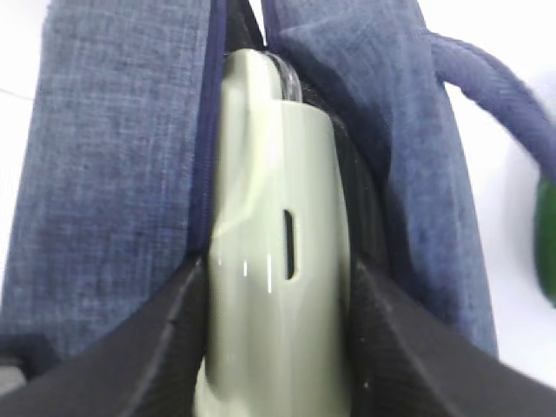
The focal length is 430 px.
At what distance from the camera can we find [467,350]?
0.073m

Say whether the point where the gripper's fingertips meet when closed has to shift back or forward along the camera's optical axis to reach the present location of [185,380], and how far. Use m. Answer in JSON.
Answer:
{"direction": "back", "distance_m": 0.029}

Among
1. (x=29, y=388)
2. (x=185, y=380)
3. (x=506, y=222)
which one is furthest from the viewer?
(x=506, y=222)

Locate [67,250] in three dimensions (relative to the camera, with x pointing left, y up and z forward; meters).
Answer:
(0.052, -0.014, 0.106)

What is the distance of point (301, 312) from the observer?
0.095 meters

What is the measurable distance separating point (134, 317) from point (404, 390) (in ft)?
0.169

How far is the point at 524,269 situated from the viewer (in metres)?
0.244

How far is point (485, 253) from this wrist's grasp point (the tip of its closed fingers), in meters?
0.187

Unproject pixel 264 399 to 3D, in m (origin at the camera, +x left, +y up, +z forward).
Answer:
(0.003, -0.045, 0.094)

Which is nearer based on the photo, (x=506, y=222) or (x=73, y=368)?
(x=73, y=368)

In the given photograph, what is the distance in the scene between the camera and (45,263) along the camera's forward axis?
105mm

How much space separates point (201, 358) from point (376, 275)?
0.157 feet

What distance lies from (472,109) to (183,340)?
0.256m

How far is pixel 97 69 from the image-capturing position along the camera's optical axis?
113mm

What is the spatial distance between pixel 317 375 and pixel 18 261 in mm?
76

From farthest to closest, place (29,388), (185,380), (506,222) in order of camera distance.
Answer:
(506,222) → (185,380) → (29,388)

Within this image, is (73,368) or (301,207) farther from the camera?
(301,207)

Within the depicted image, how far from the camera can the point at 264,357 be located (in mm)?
95

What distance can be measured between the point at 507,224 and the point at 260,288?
0.687 feet

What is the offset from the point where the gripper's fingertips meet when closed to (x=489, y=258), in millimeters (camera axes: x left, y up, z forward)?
(-126, -14, 136)

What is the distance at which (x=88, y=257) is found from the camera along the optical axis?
0.343 feet

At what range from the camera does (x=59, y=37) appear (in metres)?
0.113

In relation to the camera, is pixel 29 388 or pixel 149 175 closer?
pixel 29 388

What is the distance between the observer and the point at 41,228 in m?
0.106

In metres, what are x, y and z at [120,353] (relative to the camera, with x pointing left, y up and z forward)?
(0.027, -0.027, 0.072)

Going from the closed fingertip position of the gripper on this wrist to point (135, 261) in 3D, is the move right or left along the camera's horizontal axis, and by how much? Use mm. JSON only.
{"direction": "left", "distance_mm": 35}
